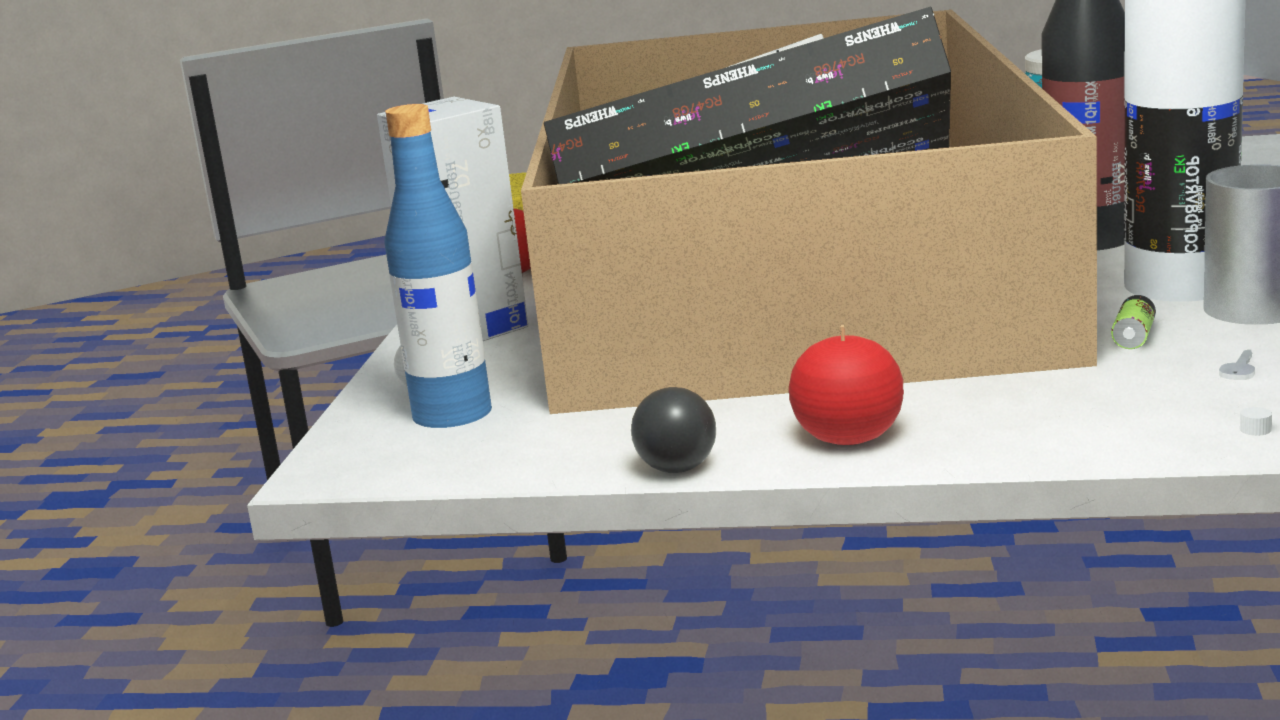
distance camera the bottle at (432, 283)
Use cm. No need to be exact. Just the number.

117

What's nearer the camera in this picture, the box at (773, 109) or the cap at (1255, 421)?

cap

Tell me if pixel (973, 154) is nearer to the camera than 75 centimetres. (Y/N)

N

